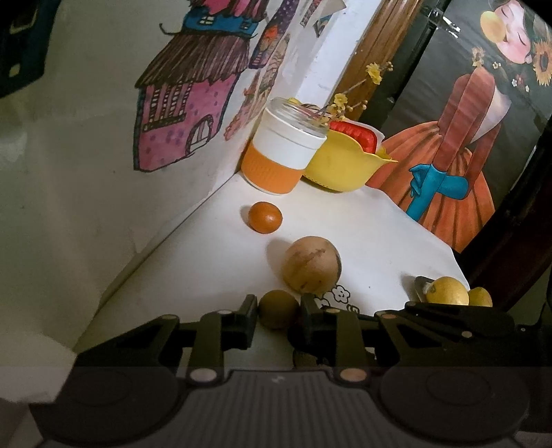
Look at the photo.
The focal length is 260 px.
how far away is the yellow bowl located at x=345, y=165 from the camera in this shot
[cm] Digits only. 35.5
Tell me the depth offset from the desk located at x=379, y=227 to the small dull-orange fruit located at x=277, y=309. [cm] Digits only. -24.9
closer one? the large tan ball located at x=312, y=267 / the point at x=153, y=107 point at x=153, y=107
